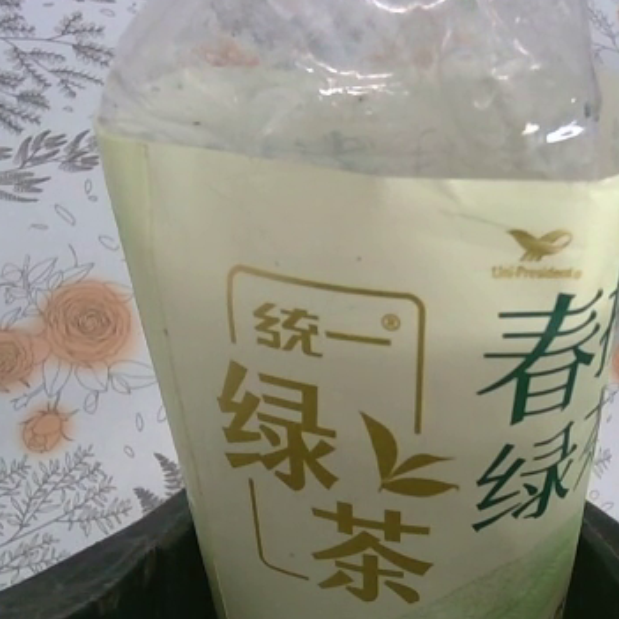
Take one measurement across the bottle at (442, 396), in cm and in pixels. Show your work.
True size ≈ 5.1 cm
Endpoints: (164, 396), (598, 396)
Size in pixels = 598 - 164 = 434 px
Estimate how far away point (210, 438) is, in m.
0.08
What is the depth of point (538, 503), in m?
0.08
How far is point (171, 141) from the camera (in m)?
0.07
